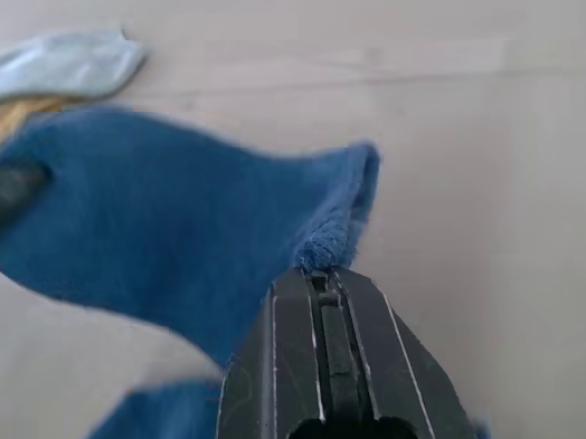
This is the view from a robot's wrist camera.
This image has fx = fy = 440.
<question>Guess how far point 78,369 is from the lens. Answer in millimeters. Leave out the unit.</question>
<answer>188</answer>
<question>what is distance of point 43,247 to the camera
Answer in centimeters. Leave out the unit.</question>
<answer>13.8</answer>
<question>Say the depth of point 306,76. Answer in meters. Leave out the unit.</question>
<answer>0.258</answer>
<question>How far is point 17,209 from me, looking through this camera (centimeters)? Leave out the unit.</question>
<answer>13.6</answer>
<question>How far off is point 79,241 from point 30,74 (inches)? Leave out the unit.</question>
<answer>10.2</answer>
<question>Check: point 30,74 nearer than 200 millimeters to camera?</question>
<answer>no</answer>
